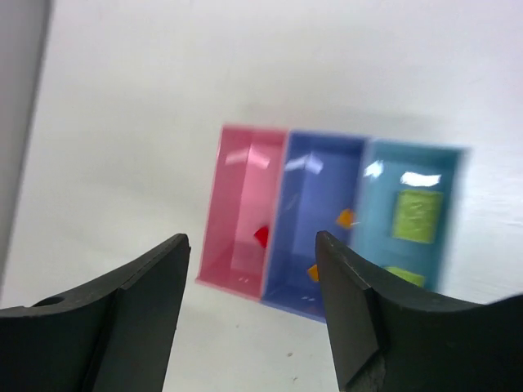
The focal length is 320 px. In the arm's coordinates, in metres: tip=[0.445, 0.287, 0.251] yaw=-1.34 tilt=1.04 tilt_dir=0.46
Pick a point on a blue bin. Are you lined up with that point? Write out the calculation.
Blue bin: pixel (322, 167)
Where the gripper would land if lowered straight down: (334, 238)
Gap right in the image ≈ -0.009 m
Gap up in the image ≈ 0.079 m
Image right, in the arm's axes = (cos(yaw), sin(yaw)) = (cos(-1.34), sin(-1.34)) = (0.229, -0.973)
Image up, in the arm's axes = (-sin(yaw), cos(yaw)) = (0.973, 0.229)
Move = gap right × image right + gap up × image up = -0.009 × (0.229, -0.973) + 0.079 × (0.973, 0.229) = (0.075, 0.027) m
New position = tip + move = (0.445, 0.287) + (0.075, 0.027) = (0.520, 0.314) m
Length of the move = √(0.075² + 0.027²) = 0.080 m
Lined up (within 0.02 m)? 0.080 ≥ 0.02, so no
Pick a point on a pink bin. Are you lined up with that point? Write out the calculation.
Pink bin: pixel (242, 208)
Where the gripper would land if lowered straight down: (334, 238)
Gap right in the image ≈ -0.110 m
Gap up in the image ≈ 0.038 m
Image right, in the arm's axes = (cos(yaw), sin(yaw)) = (cos(-1.34), sin(-1.34)) = (0.229, -0.973)
Image up, in the arm's axes = (-sin(yaw), cos(yaw)) = (0.973, 0.229)
Move = gap right × image right + gap up × image up = -0.110 × (0.229, -0.973) + 0.038 × (0.973, 0.229) = (0.012, 0.116) m
New position = tip + move = (0.445, 0.287) + (0.012, 0.116) = (0.457, 0.403) m
Length of the move = √(0.012² + 0.116²) = 0.117 m
Lined up (within 0.02 m)? 0.117 ≥ 0.02, so no
